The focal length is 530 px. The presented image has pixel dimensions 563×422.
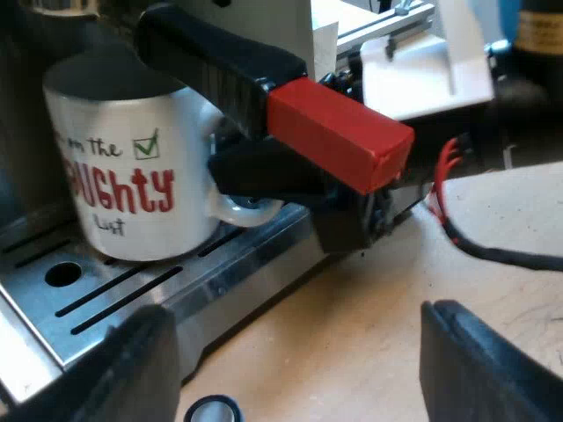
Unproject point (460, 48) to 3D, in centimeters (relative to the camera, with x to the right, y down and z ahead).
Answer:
(7.3, -7.5, 22.9)

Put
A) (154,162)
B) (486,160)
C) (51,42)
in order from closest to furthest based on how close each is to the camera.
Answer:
(486,160) < (154,162) < (51,42)

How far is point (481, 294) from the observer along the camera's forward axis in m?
0.370

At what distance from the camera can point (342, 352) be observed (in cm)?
33.1

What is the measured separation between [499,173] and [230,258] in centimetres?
28.5

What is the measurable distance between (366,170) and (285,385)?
0.193 m

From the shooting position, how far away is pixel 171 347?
11.4 cm

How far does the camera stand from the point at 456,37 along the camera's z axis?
23.1cm

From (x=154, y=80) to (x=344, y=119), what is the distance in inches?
5.34

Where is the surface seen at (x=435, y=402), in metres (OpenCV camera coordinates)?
(0.030, 0.037, 0.110)

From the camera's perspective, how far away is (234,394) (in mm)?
307

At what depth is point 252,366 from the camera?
1.053 feet

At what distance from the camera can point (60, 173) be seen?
0.329m

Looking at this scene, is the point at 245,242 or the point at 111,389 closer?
the point at 111,389

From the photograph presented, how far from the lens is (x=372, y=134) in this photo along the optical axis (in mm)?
159

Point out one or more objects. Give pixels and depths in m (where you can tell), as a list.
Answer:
- white mug (132, 167): 0.262 m
- small round ring (210, 411)

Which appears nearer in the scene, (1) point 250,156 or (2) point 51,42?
(1) point 250,156

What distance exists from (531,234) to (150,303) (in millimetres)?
297
